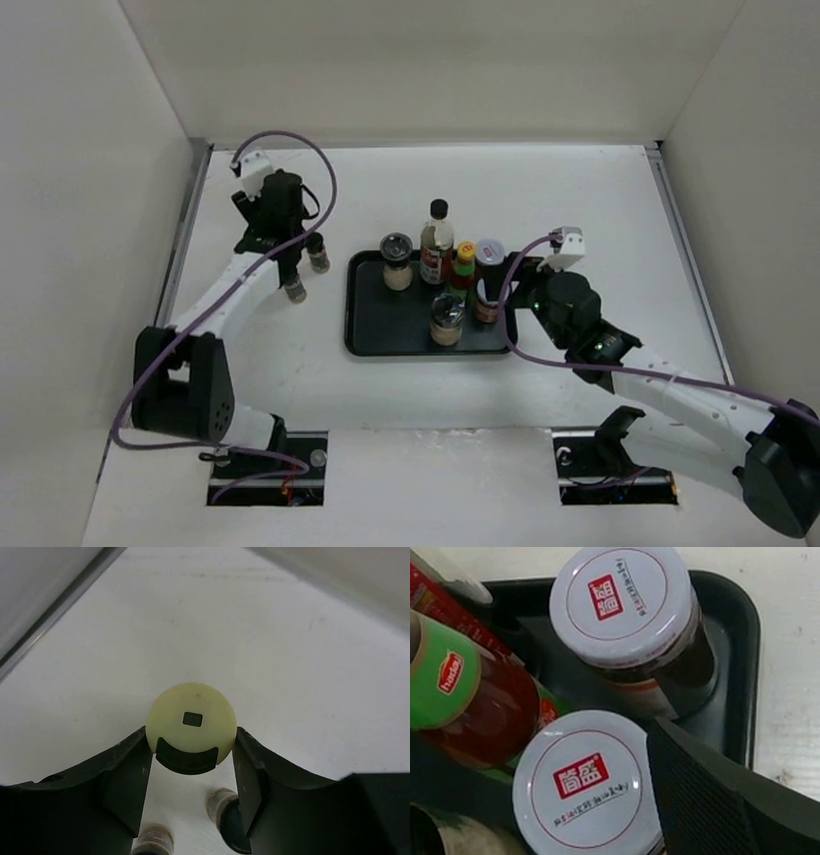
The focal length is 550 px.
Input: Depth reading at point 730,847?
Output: It's about 9.4 cm away.
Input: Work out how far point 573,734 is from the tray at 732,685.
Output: My estimate is 11.7 cm.
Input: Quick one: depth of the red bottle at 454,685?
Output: It's roughly 18.9 cm from the lens.
